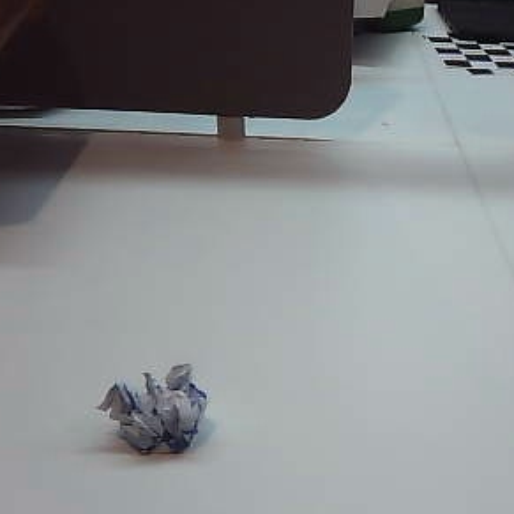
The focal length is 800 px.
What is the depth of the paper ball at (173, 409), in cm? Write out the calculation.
Real span: about 3.9 cm
Endpoints: (116, 427), (207, 399)
Span in pixels = sqrt((207 - 116)^2 + (427 - 399)^2) = 95 px
Distance from the camera = focal length * real span / span in pixels = 800 * 3.9 / 95 = 32.8 cm
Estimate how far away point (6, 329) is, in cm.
41.6
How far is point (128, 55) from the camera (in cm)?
65.1
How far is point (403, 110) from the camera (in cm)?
80.5
